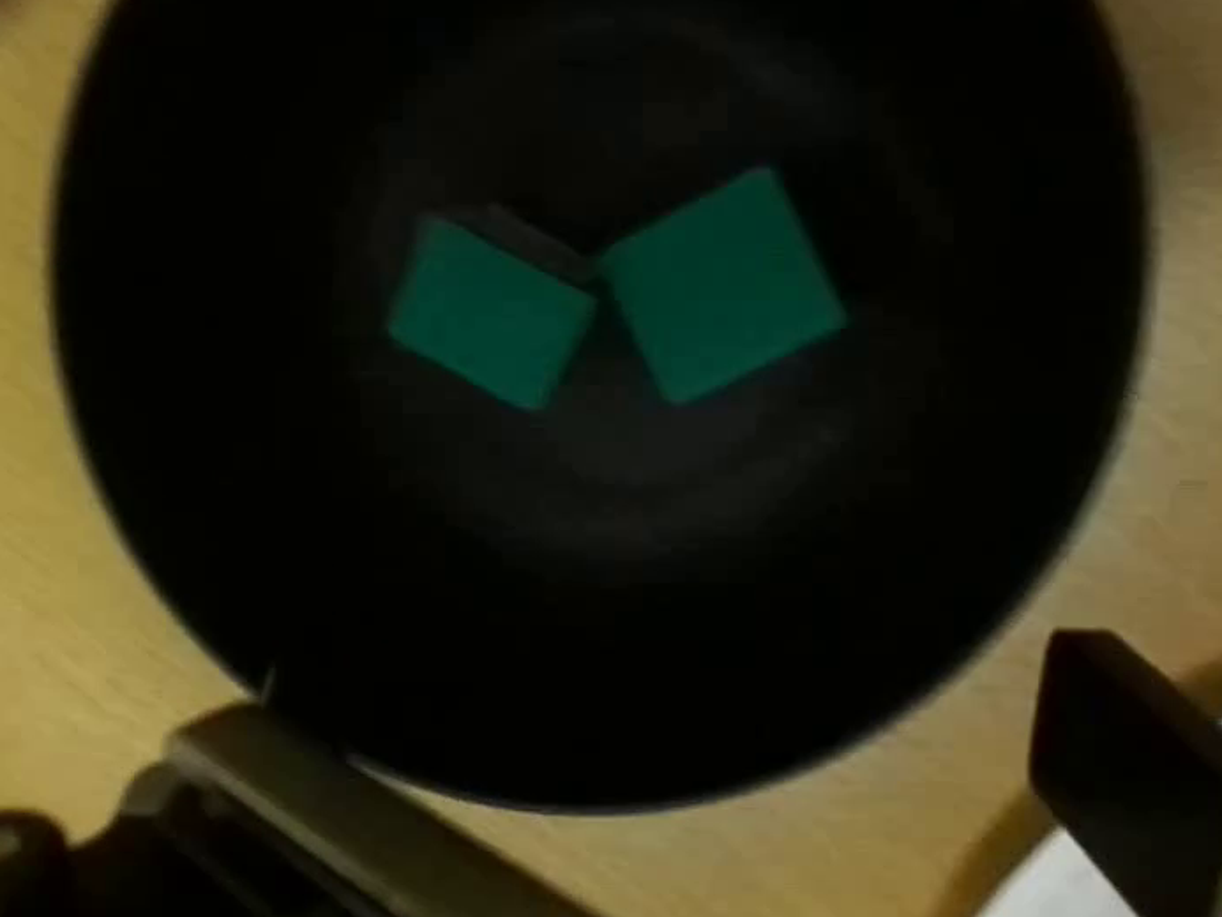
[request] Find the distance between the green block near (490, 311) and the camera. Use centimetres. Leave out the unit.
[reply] 23.2
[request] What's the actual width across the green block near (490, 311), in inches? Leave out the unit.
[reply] 0.9
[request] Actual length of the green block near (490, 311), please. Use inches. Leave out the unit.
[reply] 1.3
